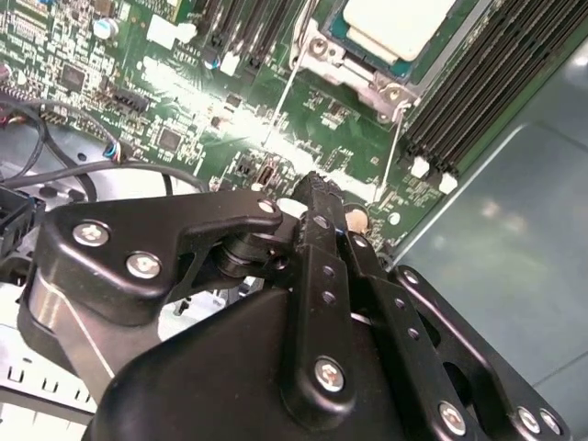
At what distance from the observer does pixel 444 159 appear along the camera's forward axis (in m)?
0.210

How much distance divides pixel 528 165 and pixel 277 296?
161 millimetres

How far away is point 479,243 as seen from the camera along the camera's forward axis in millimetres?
188

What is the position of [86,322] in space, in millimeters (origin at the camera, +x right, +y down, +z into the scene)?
(-37, 19, 65)

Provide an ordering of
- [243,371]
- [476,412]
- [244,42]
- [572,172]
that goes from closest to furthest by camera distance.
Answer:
[243,371], [476,412], [572,172], [244,42]

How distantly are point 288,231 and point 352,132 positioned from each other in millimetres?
109

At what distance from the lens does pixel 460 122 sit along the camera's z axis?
200 mm

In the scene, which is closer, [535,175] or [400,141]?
[535,175]

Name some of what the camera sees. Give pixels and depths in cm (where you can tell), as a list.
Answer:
- silver-grey square cpu [400, 22]: 17.0 cm
- thin wire lever [396, 139]

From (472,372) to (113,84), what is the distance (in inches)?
8.23

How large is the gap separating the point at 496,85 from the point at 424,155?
0.166ft

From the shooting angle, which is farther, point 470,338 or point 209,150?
point 209,150

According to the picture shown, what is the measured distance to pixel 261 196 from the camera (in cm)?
12.2

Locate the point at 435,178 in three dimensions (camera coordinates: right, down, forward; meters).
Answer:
(0.080, -0.022, 0.204)

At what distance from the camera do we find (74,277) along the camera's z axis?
0.065m

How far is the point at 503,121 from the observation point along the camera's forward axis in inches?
7.94

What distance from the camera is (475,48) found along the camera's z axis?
0.595 ft

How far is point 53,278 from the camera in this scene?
6.6cm
